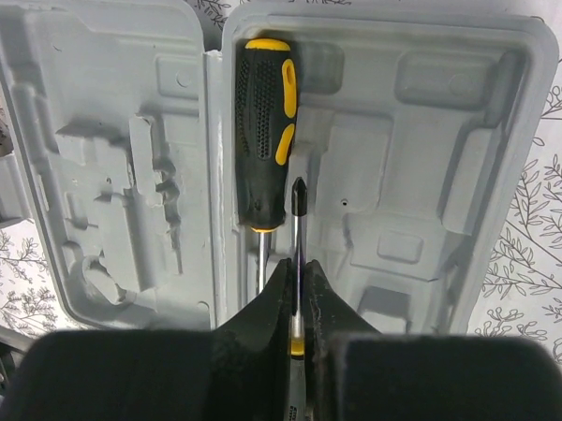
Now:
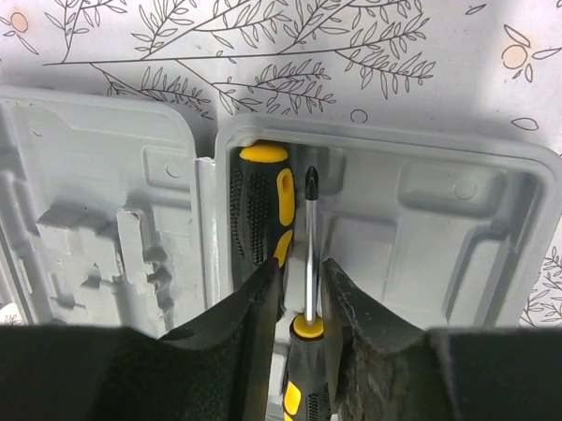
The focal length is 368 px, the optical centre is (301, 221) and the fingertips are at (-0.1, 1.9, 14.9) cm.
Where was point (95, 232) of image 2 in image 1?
[108, 142]
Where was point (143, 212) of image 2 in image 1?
[154, 119]
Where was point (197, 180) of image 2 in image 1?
[204, 75]
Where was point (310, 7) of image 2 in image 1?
out of view
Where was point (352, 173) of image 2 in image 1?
[352, 68]
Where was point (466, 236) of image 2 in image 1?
[460, 130]
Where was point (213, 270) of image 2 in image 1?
[217, 173]
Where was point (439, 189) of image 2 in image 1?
[435, 84]
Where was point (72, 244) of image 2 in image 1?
[87, 155]
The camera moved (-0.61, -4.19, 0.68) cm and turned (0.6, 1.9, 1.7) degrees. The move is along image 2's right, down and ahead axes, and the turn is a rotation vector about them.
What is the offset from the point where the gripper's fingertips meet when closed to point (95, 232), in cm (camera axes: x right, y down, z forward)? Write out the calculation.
Same point in image 1: (108, 142)
Lens distortion: small
Without the rotation = (108, 142) rotated by (-0.6, -1.9, -1.7) degrees = (90, 151)
Disparity in y = 151 − 232 = -81 px
Pixels from centre = 151 − 221 = -70 px
Depth = (focal length × move down − pixels from centre × move ahead) ÷ disparity = (368 × (-4.19) − (-70) × 0.68) ÷ (-81) = (-1541.92 − (-47.6)) ÷ (-81) = -1494.32 ÷ (-81) = 18.4 cm
Right of the camera = (x − centre x) × depth ÷ focal length = (95 − 301) × 18.4 ÷ 368 = -10.3 cm
Down from the camera = (y − centre y) × depth ÷ focal length = (232 − 221) × 18.4 ÷ 368 = 0.5 cm
From the fingertips = (right, down, depth) − fingertips = (-10.3, 0.5, 18.4) − (-0.1, 1.9, 14.9) = (-10.2, -1.4, 3.5) cm
Between the fingers? no
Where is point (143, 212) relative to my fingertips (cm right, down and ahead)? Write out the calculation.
Same point in image 1: (154, 119)
Lens distortion: small
Without the rotation = (154, 119) rotated by (-0.6, -1.9, -1.7) degrees = (137, 126)
Disparity in y = 126 − 212 = -86 px
Pixels from centre = 126 − 221 = -95 px
Depth = (focal length × move down − pixels from centre × move ahead) ÷ disparity = (368 × (-4.19) − (-95) × 0.68) ÷ (-86) = (-1541.92 − (-64.6)) ÷ (-86) = -1477.32 ÷ (-86) = 17.2 cm
Right of the camera = (x − centre x) × depth ÷ focal length = (143 − 301) × 17.2 ÷ 368 = -7.4 cm
Down from the camera = (y − centre y) × depth ÷ focal length = (212 − 221) × 17.2 ÷ 368 = -0.4 cm
From the fingertips = (right, down, depth) − fingertips = (-7.4, -0.4, 17.2) − (-0.1, 1.9, 14.9) = (-7.3, -2.3, 2.3) cm
Between the fingers? no
